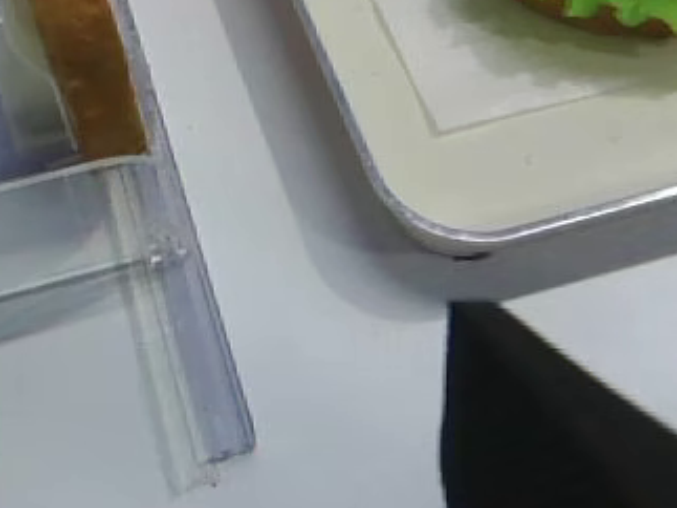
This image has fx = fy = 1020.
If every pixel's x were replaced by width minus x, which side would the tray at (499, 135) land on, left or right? left
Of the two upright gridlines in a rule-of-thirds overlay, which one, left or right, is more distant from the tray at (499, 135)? left
